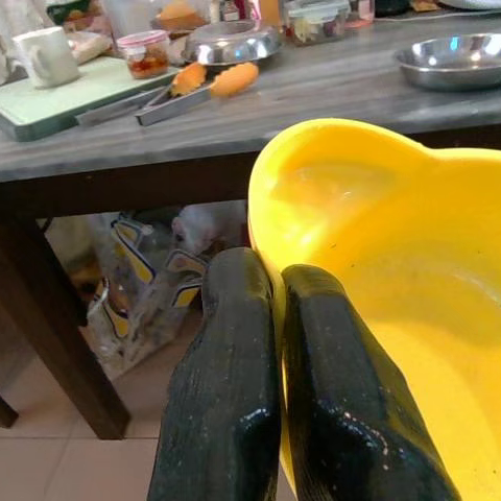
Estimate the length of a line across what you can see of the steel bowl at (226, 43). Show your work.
Real span: about 15.3 cm
Edge pixels: (186, 47), (278, 38)
Apparent span = sqrt((278 - 186)^2 + (47 - 38)^2) = 92 px
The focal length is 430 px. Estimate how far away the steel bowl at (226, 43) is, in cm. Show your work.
Depth = focal length * real span / apparent span = 430 * 15.3 / 92 = 71.5 cm
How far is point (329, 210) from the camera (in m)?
0.141
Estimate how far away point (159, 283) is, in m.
1.059
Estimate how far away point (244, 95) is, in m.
0.586
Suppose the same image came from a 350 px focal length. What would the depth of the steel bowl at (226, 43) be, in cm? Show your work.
Depth = focal length * real span / apparent span = 350 * 15.3 / 92 = 58.2 cm
